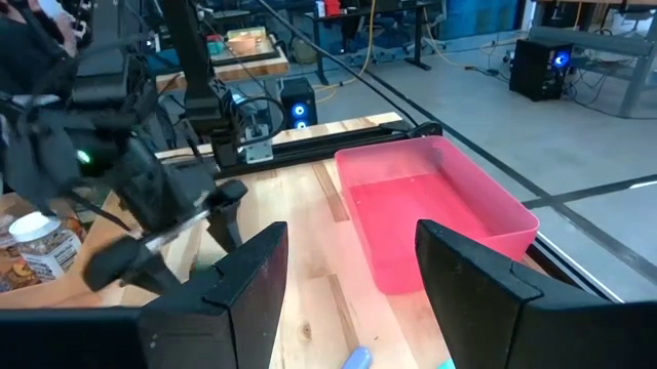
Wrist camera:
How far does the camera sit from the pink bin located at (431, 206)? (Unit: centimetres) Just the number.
53.1

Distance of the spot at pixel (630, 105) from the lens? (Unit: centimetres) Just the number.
246.2

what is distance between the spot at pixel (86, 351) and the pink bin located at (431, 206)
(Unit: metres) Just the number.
0.531

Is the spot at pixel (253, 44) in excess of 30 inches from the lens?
Yes.

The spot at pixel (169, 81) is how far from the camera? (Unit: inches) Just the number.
60.6

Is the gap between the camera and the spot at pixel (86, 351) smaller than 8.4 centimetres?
Yes.

